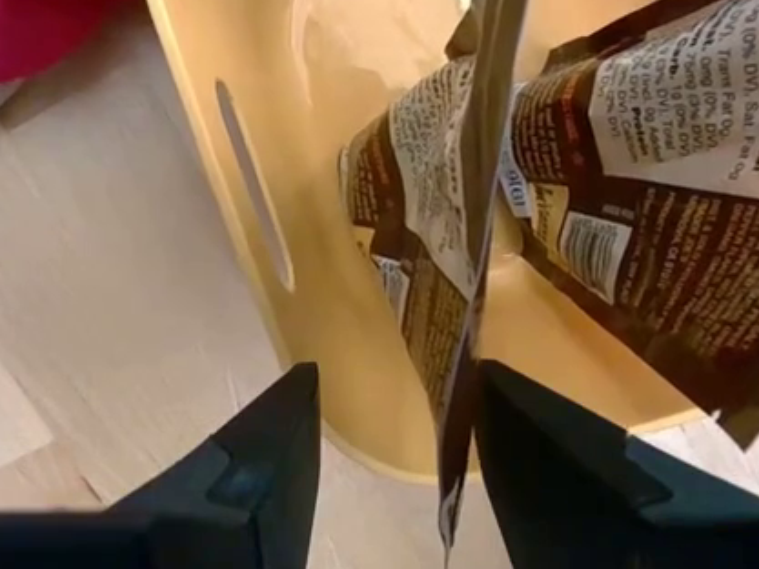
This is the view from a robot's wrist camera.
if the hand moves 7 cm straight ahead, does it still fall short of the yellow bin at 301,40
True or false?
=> True.
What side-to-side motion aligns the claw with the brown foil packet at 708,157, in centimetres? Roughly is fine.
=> 6 cm right.
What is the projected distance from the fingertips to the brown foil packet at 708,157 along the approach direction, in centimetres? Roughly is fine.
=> 2 cm.
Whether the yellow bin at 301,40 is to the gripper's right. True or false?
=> False.
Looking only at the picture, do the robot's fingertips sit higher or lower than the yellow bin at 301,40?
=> Lower.
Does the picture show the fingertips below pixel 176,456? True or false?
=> False.
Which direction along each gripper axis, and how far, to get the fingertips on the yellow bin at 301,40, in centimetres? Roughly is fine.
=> 2 cm left, 6 cm up, 10 cm forward.
